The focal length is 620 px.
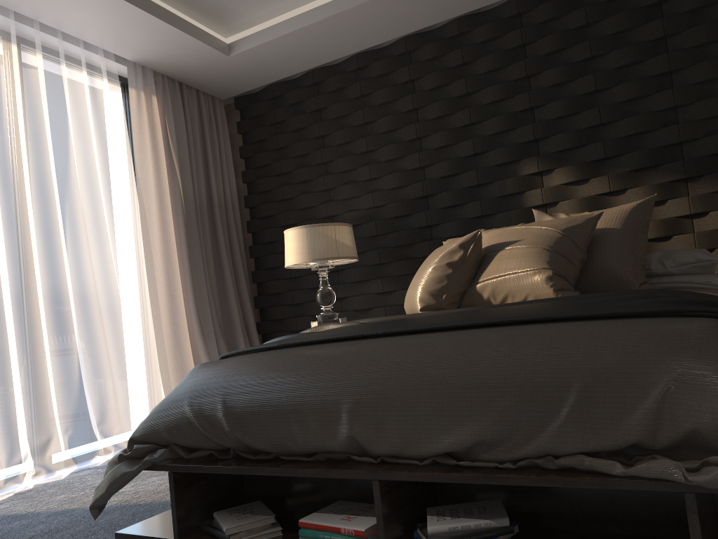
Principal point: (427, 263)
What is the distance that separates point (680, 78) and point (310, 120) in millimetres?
2556

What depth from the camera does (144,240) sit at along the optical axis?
158 inches

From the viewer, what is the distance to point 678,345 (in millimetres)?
1415

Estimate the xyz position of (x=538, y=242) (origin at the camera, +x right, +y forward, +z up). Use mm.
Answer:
(496, 2731, 92)

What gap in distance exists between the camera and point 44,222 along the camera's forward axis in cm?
338

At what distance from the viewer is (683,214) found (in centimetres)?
334

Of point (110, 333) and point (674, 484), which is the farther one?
point (110, 333)

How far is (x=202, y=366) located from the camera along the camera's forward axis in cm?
223

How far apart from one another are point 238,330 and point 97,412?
3.76 feet

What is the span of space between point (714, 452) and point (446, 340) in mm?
736

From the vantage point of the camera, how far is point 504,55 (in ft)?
12.6

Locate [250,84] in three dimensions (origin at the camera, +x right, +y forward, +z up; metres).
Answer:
(-1.35, 4.72, 1.37)

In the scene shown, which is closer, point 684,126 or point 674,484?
point 674,484

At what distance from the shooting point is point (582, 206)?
11.8 feet

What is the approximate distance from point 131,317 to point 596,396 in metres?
3.34

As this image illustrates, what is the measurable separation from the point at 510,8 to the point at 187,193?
8.33 ft

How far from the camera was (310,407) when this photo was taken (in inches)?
70.4

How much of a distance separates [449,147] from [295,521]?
2.65 meters

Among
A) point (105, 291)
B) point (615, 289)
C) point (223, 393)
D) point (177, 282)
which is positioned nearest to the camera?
point (223, 393)

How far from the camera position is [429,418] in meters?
1.60

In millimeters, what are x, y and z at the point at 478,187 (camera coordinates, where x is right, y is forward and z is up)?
(332, 3955, 484)

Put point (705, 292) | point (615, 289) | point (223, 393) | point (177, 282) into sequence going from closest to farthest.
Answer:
point (223, 393)
point (705, 292)
point (615, 289)
point (177, 282)

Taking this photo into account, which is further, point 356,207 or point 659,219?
point 356,207
